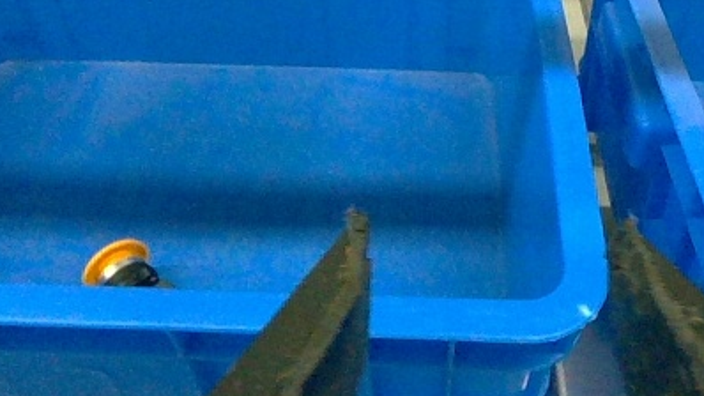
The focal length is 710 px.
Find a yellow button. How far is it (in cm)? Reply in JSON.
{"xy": [121, 262], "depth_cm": 40.6}
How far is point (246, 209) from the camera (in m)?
0.47
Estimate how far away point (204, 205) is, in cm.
47.2
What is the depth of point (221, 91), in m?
0.55
